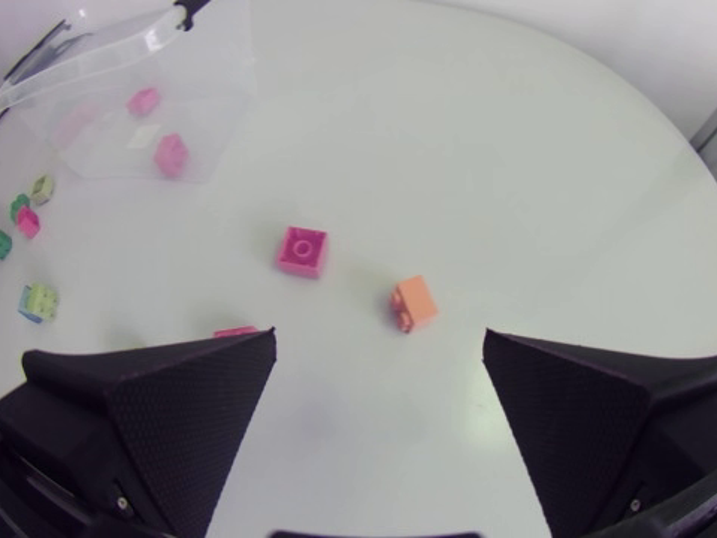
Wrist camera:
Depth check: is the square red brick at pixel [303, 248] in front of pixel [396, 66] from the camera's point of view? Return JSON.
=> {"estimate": true}
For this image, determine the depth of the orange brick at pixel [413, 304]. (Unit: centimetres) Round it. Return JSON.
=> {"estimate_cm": 22}
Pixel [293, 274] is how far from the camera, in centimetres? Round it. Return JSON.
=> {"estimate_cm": 27}
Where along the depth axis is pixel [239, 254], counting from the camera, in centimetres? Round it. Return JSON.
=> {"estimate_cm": 27}
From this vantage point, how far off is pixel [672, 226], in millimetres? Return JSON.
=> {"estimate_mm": 282}
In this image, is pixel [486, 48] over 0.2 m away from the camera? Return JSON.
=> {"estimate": true}
